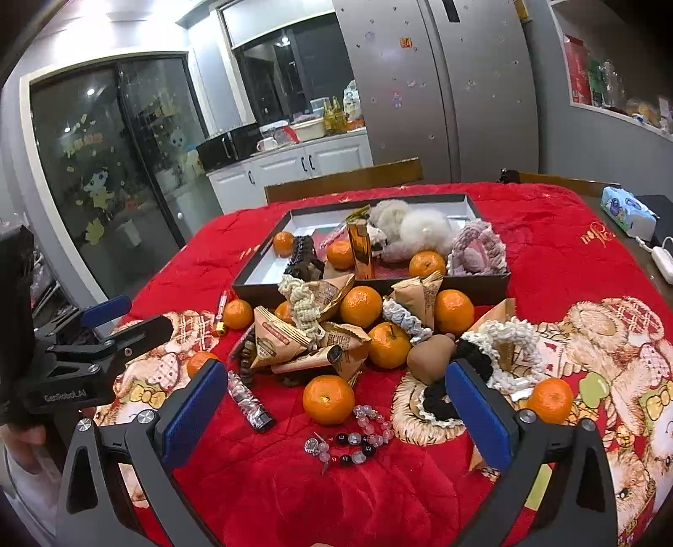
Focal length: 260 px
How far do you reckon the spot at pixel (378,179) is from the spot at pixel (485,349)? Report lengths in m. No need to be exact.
0.68 metres
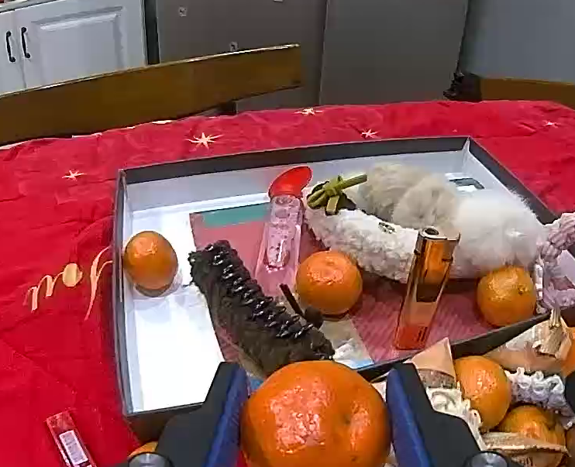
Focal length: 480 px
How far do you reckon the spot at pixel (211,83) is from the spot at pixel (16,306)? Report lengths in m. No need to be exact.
0.51 metres
